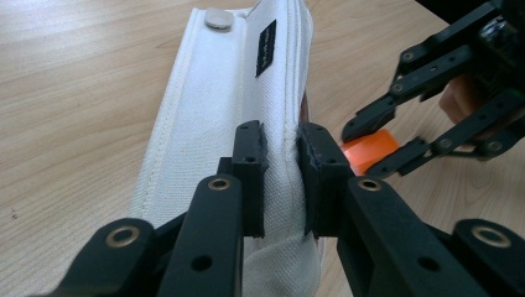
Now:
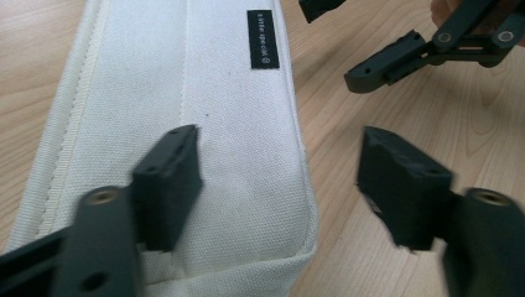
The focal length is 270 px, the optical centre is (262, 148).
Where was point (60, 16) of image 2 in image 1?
[144, 70]
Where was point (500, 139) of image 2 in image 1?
[496, 193]
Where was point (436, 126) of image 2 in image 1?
[438, 178]
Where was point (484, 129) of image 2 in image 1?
[481, 184]
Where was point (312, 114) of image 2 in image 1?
hidden
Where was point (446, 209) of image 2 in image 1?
on the gripper
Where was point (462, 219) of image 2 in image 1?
on the gripper
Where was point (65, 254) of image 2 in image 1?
on the gripper
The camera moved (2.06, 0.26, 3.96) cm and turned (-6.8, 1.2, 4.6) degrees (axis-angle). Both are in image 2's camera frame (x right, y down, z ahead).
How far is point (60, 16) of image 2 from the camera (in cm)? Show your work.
In image 1: (144, 70)
Lens distortion: small
Without the rotation = (144, 70) rotated by (6.8, -1.2, -4.6) degrees = (125, 44)
Parallax in x = 125 - 60 = 65 px
Pixels from centre = 125 - 262 = -137 px
Depth = (focal length * move right - pixels from centre * move ahead) / parallax = (270 * 2.06 - (-137) * 3.96) / 65 = (556.2 - (-542.52)) / 65 = 1098.72 / 65 = 16.9 cm
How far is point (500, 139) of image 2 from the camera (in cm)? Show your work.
In image 1: (496, 193)
Lens distortion: small
Without the rotation = (496, 193) rotated by (6.8, -1.2, -4.6) degrees = (486, 142)
Parallax in x = 486 - 500 = -14 px
Pixels from centre = 486 - 262 = 224 px
Depth = (focal length * move right - pixels from centre * move ahead) / parallax = (270 * 2.06 - 224 * 3.96) / (-14) = (556.2 - 887.04) / (-14) = -330.84 / (-14) = 23.6 cm
